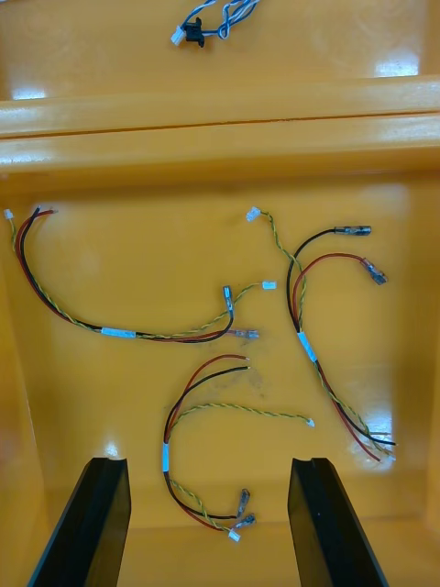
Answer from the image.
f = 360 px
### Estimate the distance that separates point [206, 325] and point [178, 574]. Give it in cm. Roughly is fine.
18cm

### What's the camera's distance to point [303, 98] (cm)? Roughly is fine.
16cm

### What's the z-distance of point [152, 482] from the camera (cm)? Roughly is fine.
28cm

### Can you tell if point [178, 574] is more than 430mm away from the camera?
No

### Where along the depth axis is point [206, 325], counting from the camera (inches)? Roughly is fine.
10in

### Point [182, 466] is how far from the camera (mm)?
274mm

